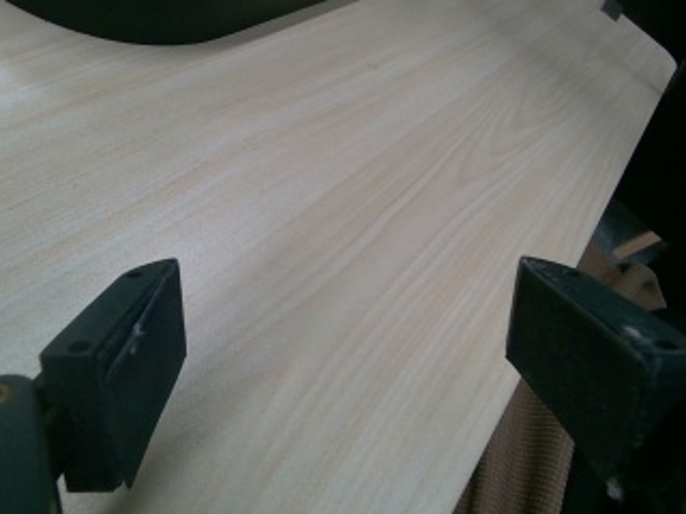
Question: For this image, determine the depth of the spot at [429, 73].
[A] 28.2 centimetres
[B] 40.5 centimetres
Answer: A

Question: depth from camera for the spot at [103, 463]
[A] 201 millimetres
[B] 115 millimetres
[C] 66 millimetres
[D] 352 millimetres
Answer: C

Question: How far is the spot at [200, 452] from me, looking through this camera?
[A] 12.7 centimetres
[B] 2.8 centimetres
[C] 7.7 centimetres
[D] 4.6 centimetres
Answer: A

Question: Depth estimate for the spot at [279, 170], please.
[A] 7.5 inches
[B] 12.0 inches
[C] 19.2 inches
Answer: A

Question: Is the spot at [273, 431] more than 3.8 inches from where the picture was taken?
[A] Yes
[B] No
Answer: A

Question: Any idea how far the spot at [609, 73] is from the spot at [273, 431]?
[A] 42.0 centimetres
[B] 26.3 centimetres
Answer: A

